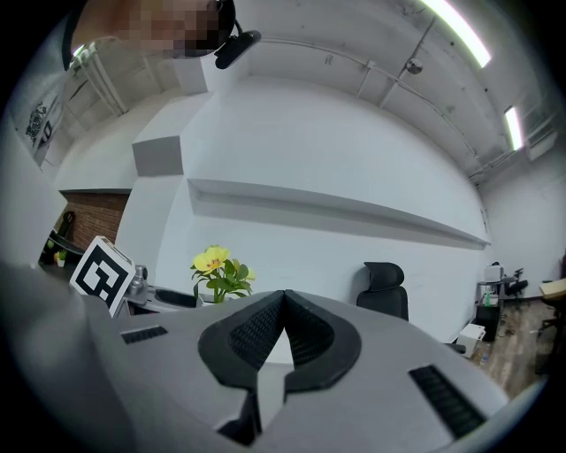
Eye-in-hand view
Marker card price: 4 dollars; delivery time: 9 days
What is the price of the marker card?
4 dollars
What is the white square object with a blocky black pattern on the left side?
It is a printed square marker, like a fiducial tag.
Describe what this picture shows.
A wide-angle view from a gripper with dark jaws shows a room with white walls, a flowering plant, a patterned square marker, an office chair and ceiling lights.
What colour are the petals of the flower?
Yellow
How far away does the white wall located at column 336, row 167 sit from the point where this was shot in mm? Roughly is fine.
722 millimetres.
